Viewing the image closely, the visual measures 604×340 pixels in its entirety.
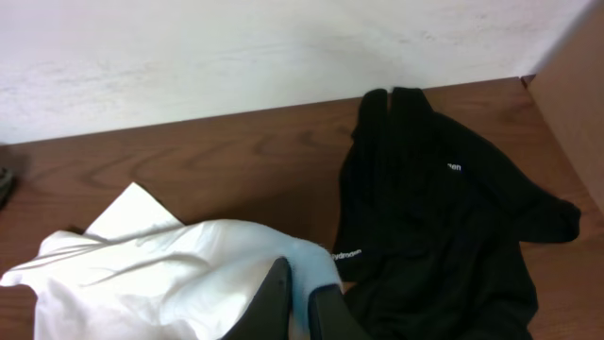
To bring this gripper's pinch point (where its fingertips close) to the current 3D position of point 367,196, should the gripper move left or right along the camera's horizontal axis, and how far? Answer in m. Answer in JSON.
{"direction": "right", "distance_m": 0.115}

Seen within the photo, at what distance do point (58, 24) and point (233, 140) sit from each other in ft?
1.02

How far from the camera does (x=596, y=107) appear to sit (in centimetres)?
48.3

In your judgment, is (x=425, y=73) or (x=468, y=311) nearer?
(x=468, y=311)

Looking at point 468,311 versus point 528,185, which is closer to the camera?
point 468,311

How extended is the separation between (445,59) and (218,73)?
0.41 metres

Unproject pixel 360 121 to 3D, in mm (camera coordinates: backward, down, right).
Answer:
(-597, -92, 118)

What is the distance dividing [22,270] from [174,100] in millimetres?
374

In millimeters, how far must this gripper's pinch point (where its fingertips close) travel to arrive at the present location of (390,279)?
405

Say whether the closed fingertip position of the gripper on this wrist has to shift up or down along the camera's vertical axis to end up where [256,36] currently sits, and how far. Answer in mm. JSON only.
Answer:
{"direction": "up", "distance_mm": 241}

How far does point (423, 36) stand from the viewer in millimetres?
511

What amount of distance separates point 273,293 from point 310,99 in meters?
0.58

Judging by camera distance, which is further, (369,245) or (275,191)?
(275,191)

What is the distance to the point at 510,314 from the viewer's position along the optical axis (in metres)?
0.42

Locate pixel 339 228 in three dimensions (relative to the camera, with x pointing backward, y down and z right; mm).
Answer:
(-509, 99, 67)

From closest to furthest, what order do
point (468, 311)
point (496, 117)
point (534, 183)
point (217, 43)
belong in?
1. point (468, 311)
2. point (217, 43)
3. point (534, 183)
4. point (496, 117)

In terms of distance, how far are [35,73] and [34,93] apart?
5.3 cm

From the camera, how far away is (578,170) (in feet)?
1.71

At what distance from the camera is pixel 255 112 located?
631 millimetres

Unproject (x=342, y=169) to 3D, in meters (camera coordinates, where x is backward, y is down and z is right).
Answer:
(-0.558, 0.002, 0.078)

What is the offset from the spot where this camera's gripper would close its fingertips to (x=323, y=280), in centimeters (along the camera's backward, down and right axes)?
(1.9, -0.7, 0.6)

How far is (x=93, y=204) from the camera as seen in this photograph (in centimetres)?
56.0

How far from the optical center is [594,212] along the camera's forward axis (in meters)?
0.49

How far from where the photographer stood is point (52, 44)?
44.5 cm

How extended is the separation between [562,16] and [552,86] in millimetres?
119

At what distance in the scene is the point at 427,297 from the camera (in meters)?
0.44

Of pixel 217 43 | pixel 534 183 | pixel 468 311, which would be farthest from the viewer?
pixel 534 183
